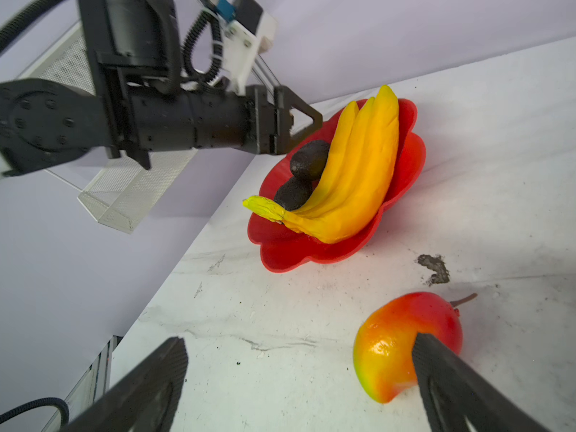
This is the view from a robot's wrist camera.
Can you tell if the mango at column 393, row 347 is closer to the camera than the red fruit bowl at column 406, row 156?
Yep.
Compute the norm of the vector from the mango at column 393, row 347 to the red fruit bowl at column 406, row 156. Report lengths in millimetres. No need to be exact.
179 millimetres.
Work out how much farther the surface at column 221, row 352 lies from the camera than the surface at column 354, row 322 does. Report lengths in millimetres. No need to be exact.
99 millimetres.
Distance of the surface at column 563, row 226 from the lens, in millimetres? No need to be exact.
165 millimetres.
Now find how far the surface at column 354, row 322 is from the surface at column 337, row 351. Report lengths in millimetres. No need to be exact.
29 millimetres.
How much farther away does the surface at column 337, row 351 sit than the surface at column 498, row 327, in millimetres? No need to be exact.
65 millimetres.
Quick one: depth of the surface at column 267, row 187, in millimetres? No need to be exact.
400 millimetres.
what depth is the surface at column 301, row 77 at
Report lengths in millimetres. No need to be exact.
596 millimetres.
